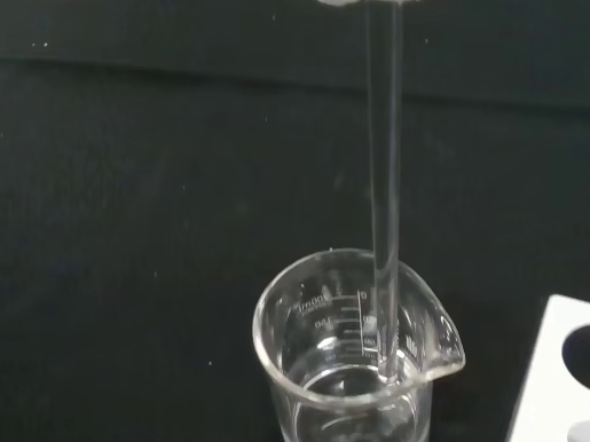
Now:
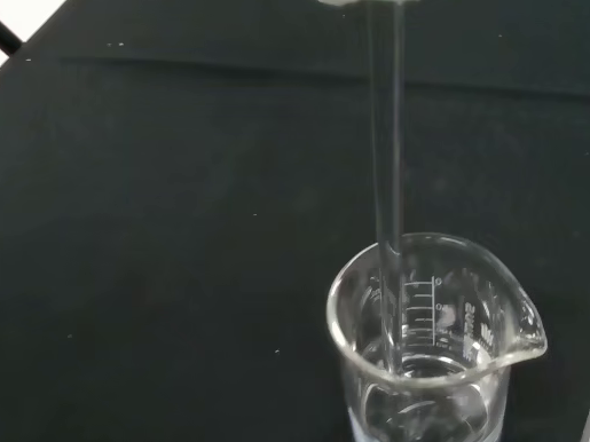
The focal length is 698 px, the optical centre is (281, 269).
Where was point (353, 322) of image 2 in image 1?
[278, 338]
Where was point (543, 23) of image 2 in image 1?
[467, 28]
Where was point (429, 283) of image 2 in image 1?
[354, 297]
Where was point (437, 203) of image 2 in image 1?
[366, 209]
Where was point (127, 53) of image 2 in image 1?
[48, 53]
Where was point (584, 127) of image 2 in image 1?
[506, 132]
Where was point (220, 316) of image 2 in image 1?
[151, 329]
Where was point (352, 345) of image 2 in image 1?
[277, 362]
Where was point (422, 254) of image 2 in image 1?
[344, 270]
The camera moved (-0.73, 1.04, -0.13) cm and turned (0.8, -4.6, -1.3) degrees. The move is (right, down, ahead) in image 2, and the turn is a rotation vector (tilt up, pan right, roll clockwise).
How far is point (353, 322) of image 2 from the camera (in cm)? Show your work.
Same point in image 1: (278, 338)
Lens distortion: small
With the camera's turn undone = (278, 338) rotated by (-0.8, 4.6, 1.3) degrees = (332, 349)
Parallax in y = 349 - 322 = 27 px
Pixels from centre = 349 - 269 = 80 px
Depth = (focal length * move down - pixels from centre * move ahead) / parallax = (698 * 1.04 - 80 * (-0.13)) / 27 = (725.92 - (-10.4)) / 27 = 736.32 / 27 = 27.3 cm
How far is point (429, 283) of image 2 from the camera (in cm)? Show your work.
Same point in image 1: (354, 297)
Lens distortion: small
With the camera's turn undone = (354, 297) rotated by (-0.8, 4.6, 1.3) degrees = (411, 309)
Parallax in y = 309 - 283 = 26 px
Pixels from centre = 309 - 269 = 40 px
Depth = (focal length * move down - pixels from centre * move ahead) / parallax = (698 * 1.04 - 40 * (-0.13)) / 26 = (725.92 - (-5.2)) / 26 = 731.12 / 26 = 28.1 cm
